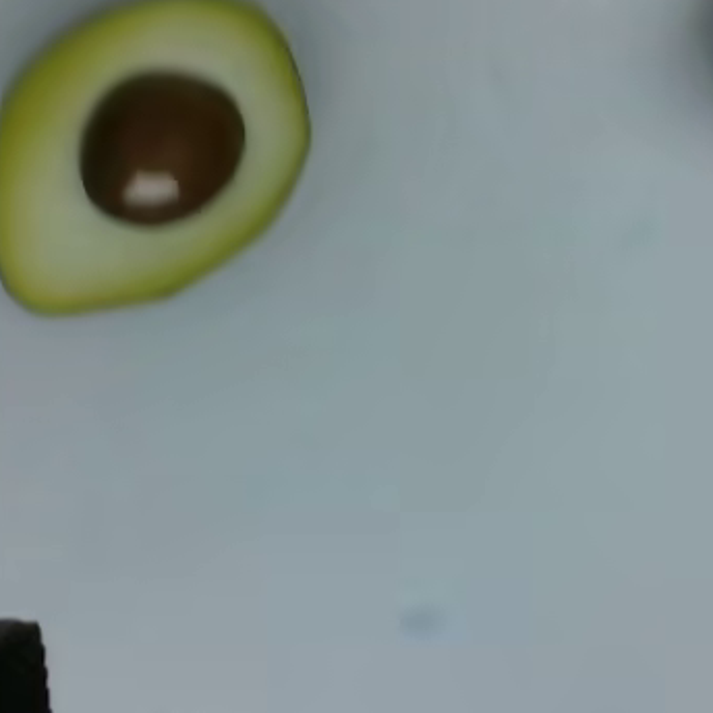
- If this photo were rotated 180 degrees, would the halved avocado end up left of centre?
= no
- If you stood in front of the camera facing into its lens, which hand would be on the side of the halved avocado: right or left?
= right
